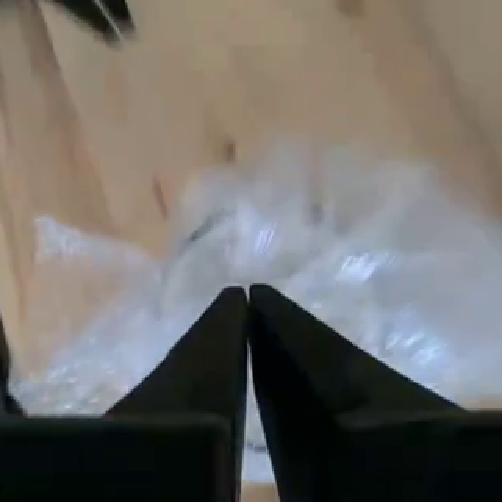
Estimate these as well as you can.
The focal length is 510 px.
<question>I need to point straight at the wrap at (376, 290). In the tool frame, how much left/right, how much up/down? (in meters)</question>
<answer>Move 0.084 m right and 0.074 m down.</answer>
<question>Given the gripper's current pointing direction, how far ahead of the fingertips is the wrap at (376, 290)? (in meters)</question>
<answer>About 0.153 m, forward only.</answer>
